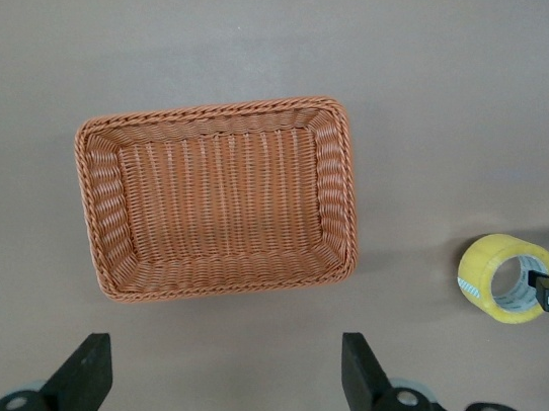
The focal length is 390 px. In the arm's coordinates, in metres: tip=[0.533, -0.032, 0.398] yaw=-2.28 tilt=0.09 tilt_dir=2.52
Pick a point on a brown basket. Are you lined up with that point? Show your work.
Brown basket: at (214, 198)
Going straight down, the gripper lands at: (242, 188)
Gap right in the image ≈ -0.041 m
Gap up in the image ≈ -0.014 m
Image right, in the arm's axes = (cos(yaw), sin(yaw)) = (cos(-2.28), sin(-2.28)) = (-0.651, -0.759)
Image up, in the arm's axes = (-sin(yaw), cos(yaw)) = (0.759, -0.651)
Move = gap right × image right + gap up × image up = -0.041 × (-0.651, -0.759) + (-0.014) × (0.759, -0.651) = (0.016, 0.040) m
Target = tip + move = (0.533, -0.032) + (0.016, 0.040) = (0.549, 0.008) m
Length of the move = √(0.016² + 0.040²) = 0.043 m
Lined up (within 0.02 m)? 0.043 ≥ 0.02, so no
